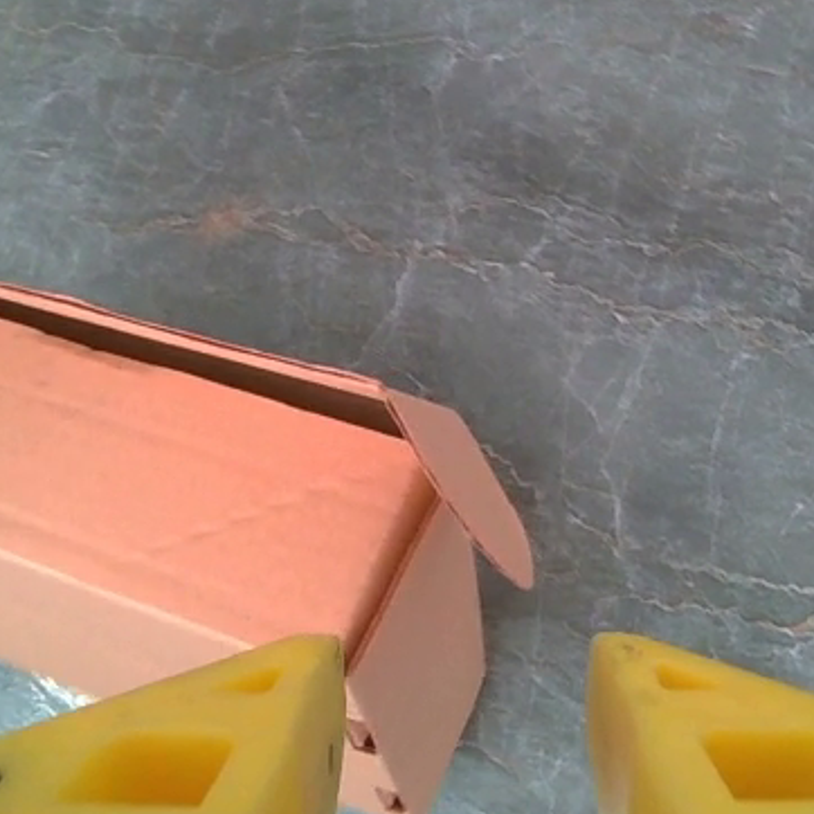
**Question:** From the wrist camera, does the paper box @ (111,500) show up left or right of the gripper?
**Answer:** It's left for the paper box.

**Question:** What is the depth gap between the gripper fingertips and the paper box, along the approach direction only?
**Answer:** 4.8 centimeters forward.

